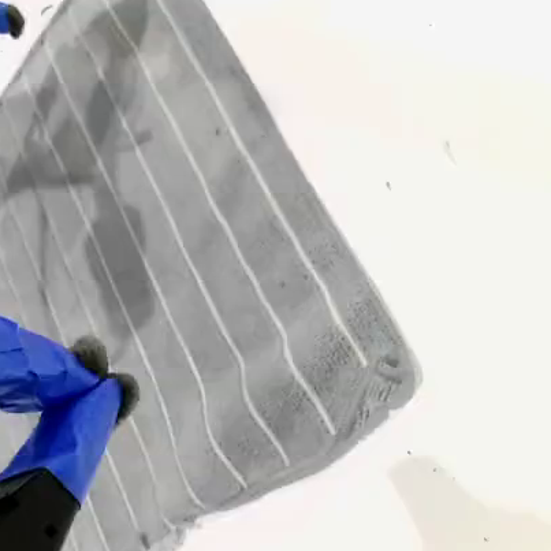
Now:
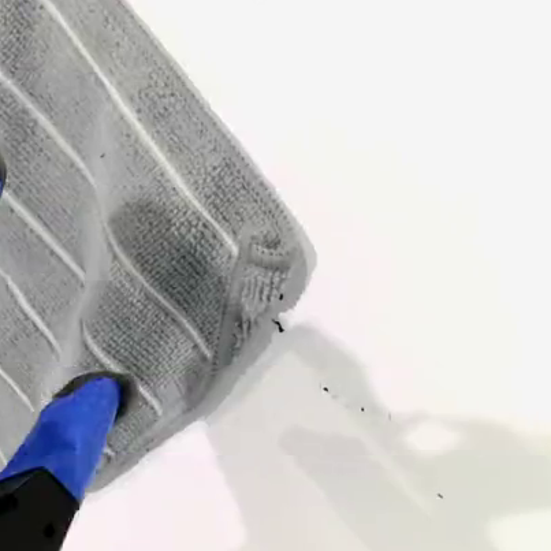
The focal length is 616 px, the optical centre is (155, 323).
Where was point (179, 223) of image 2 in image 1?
[324, 333]
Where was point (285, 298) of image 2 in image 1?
[395, 401]
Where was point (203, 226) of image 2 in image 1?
[341, 339]
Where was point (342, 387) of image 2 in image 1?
[432, 472]
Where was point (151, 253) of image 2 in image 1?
[300, 349]
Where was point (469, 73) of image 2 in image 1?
[543, 272]
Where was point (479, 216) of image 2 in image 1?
[542, 366]
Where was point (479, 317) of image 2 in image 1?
[536, 436]
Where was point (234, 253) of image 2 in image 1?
[362, 363]
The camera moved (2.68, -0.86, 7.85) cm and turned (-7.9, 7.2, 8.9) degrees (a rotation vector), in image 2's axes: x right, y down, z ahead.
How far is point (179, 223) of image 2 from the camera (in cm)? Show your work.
In image 1: (324, 333)
Lens distortion: small
With the camera's turn undone = (324, 333) rotated by (7.9, -7.2, -8.9) degrees = (238, 229)
Parallax in x = 238 - 179 = 59 px
Pixels from centre = 238 - 155 = 83 px
Depth = (focal length * move right - pixels from centre * move ahead) / parallax = (616 * 2.68 - 83 * 7.85) / 59 = (1650.88 - 651.55) / 59 = 999.33 / 59 = 16.9 cm
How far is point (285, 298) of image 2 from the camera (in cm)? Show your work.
In image 1: (395, 401)
Lens distortion: small
With the camera's turn undone = (395, 401) rotated by (7.9, -7.2, -8.9) degrees = (311, 284)
Parallax in x = 311 - 285 = 26 px
Pixels from centre = 311 - 155 = 156 px
Depth = (focal length * move right - pixels from centre * move ahead) / parallax = (616 * 2.68 - 156 * 7.85) / 26 = (1650.88 - 1224.6) / 26 = 426.28 / 26 = 16.4 cm
